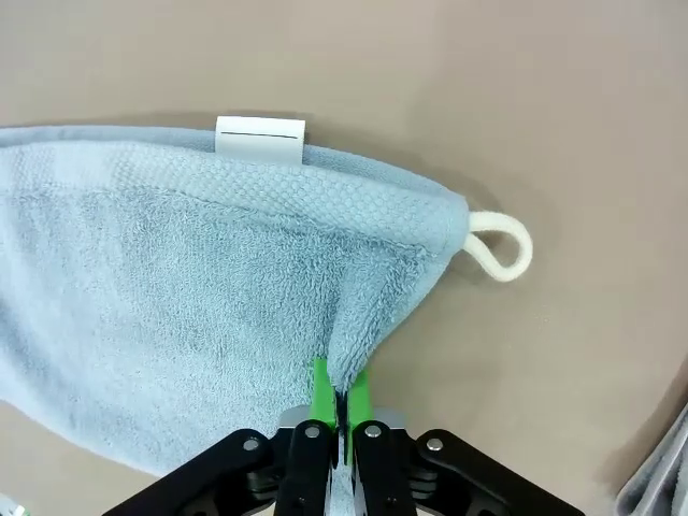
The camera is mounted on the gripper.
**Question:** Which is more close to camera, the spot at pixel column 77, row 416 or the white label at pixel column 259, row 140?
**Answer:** The white label at pixel column 259, row 140

